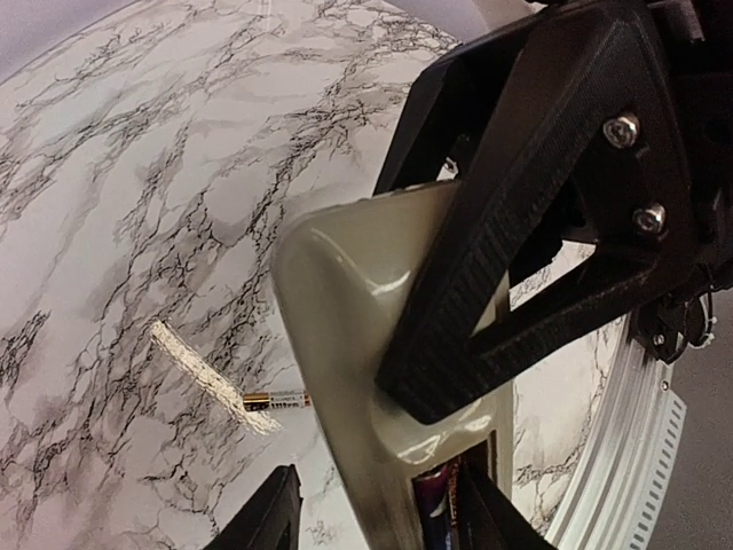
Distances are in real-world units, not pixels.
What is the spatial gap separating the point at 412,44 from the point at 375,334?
0.474m

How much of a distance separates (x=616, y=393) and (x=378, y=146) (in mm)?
308

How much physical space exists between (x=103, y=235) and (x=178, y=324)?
9.7 cm

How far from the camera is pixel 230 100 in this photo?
316mm

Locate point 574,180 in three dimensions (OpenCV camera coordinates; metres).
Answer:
(0.042, -0.022, 0.072)

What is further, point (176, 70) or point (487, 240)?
point (176, 70)

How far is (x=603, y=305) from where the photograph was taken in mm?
70

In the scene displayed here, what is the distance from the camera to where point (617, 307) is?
7.1 centimetres

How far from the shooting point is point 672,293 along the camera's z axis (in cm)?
32.7

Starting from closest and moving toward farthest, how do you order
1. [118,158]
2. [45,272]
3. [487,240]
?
[487,240] → [45,272] → [118,158]

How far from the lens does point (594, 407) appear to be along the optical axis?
0.277 metres

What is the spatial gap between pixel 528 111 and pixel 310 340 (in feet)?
0.176

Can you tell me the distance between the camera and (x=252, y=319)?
24.4cm

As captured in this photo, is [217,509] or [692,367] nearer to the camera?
[217,509]

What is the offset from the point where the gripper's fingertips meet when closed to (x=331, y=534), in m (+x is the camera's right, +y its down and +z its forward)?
(-0.027, 0.099, 0.107)

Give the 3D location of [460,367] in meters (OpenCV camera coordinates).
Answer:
(0.015, 0.014, 0.064)

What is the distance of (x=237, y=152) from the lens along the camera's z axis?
293 mm

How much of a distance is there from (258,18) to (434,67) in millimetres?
419

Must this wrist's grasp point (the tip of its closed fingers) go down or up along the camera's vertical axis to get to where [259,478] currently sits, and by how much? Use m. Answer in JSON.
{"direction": "down", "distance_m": 0.064}

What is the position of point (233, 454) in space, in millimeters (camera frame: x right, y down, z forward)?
(-85, 103, 207)

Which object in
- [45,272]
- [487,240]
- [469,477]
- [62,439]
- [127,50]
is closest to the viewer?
[487,240]

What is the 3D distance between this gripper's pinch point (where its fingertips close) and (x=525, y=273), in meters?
0.074

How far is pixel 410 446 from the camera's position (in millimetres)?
75

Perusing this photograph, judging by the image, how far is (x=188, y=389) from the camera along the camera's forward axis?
216mm

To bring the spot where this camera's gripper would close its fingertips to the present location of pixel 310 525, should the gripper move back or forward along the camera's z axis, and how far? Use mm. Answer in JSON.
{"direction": "forward", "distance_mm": 107}

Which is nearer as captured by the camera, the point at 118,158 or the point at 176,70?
the point at 118,158

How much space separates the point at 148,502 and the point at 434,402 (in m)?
0.218
